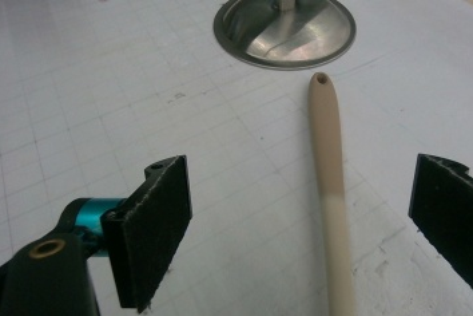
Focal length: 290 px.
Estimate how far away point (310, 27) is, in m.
0.287
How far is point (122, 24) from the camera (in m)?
0.304
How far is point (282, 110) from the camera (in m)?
0.237
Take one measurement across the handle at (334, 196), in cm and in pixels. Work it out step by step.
Physical span ≈ 1.5 cm
Endpoints: (320, 198), (344, 196)
Span in the image = √((344 − 320)² + (198 − 196)²) = 24 px
